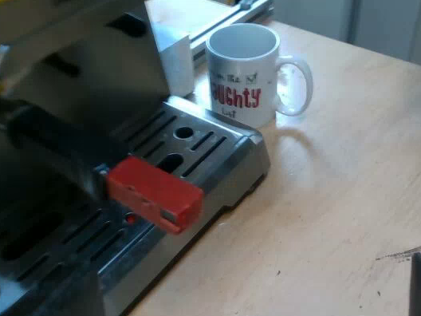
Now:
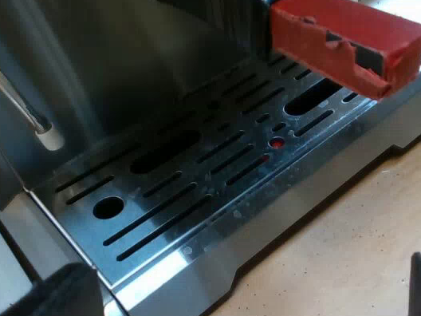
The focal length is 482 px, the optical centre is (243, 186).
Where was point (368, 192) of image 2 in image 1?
[209, 244]
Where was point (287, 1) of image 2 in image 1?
[116, 170]
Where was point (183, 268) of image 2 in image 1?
out of view
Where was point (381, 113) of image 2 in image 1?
[211, 184]
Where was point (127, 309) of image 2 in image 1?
out of view
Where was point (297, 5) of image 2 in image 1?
[122, 174]
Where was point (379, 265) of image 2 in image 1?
[219, 304]
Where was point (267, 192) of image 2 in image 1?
[125, 263]
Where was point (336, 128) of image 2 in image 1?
hidden
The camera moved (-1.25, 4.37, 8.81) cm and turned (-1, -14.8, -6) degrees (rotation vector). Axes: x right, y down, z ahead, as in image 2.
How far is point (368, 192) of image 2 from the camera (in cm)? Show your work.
In image 1: (209, 244)
Lens distortion: small
Corrected for the turn = (209, 244) rotated by (1, 14.8, 6) degrees = (329, 239)
Shift in y = 239 - 192 = 47 px
Pixels from centre = 239 - 186 = 53 px
Depth = (focal length * move down - pixels from centre * move ahead) / shift = (482 * 4.37 - 53 * 8.81) / 47 = (2106.34 - 466.93) / 47 = 1639.41 / 47 = 34.9 cm
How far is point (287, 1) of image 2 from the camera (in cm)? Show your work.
In image 1: (116, 170)
Lens distortion: small
Corrected for the turn = (116, 170) rotated by (1, 14.8, 6) degrees = (246, 156)
Shift in y = 156 - 1 = 155 px
Pixels from centre = 156 - 186 = -30 px
Depth = (focal length * move down - pixels from centre * move ahead) / shift = (482 * 4.37 - (-30) * 8.81) / 155 = (2106.34 - (-264.3)) / 155 = 2370.64 / 155 = 15.3 cm
